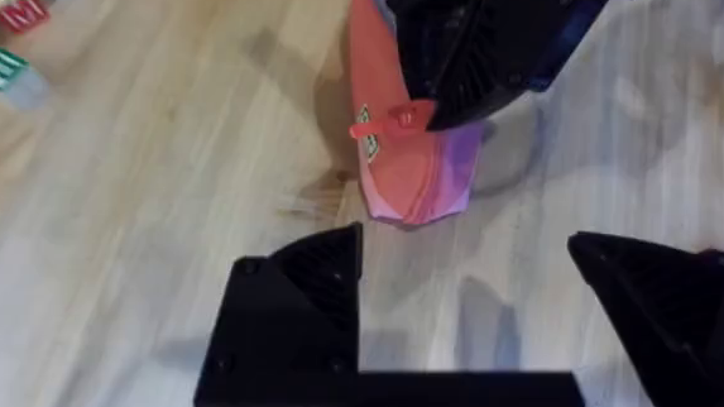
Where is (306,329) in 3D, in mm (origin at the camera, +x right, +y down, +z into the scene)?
(-17, 38, 139)

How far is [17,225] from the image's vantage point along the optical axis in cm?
34.8

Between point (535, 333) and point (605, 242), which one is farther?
point (535, 333)

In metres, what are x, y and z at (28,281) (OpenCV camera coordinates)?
(-0.243, 0.057, 0.335)

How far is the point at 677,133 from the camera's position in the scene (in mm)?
410

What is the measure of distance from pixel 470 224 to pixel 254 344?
26.7 cm

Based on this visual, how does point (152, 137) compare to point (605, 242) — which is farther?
point (152, 137)

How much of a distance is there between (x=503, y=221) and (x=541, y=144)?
0.08 meters

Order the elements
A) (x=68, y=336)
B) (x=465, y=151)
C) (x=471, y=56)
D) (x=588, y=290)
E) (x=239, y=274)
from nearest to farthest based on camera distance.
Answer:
(x=239, y=274) → (x=471, y=56) → (x=465, y=151) → (x=68, y=336) → (x=588, y=290)

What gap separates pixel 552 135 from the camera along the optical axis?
40.1 centimetres

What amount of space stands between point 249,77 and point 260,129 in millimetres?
51

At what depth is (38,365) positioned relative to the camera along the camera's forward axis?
0.32 m

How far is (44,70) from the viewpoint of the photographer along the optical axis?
0.39 m

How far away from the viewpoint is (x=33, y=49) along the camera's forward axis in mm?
394

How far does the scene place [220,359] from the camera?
0.13 m

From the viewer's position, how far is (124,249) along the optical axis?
0.35m

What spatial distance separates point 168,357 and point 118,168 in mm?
153

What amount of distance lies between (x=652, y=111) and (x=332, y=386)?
425mm

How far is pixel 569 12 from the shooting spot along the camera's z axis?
0.19 m

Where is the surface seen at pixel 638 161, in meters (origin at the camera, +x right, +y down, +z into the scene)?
(0.240, -0.037, 0.399)

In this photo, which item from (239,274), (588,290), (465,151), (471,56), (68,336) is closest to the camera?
(239,274)

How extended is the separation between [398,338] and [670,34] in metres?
0.39

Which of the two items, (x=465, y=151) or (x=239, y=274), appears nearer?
(x=239, y=274)
